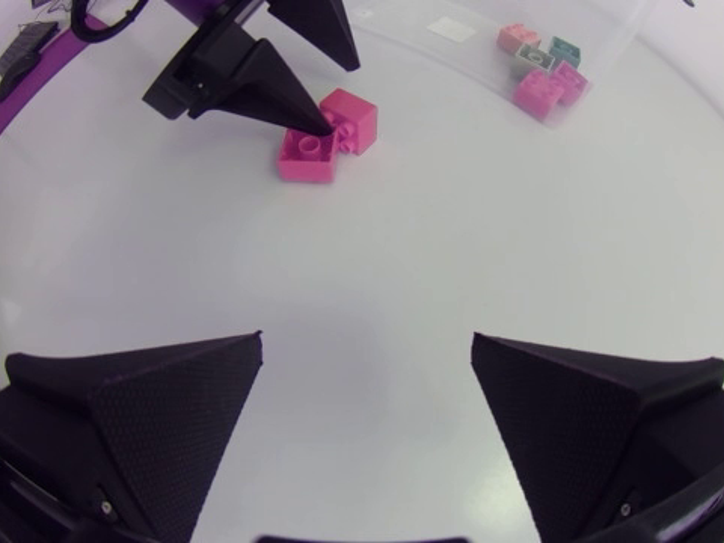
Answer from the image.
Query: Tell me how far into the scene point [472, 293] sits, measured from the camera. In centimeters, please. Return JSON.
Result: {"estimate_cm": 18.3}
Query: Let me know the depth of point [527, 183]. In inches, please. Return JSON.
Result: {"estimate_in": 8.2}
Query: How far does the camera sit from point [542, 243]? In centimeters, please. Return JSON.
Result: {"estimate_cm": 19.3}
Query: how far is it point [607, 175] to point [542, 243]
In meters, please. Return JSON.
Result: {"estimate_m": 0.101}
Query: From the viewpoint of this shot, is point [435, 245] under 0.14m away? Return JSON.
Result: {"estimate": false}
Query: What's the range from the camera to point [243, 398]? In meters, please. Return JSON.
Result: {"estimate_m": 0.093}
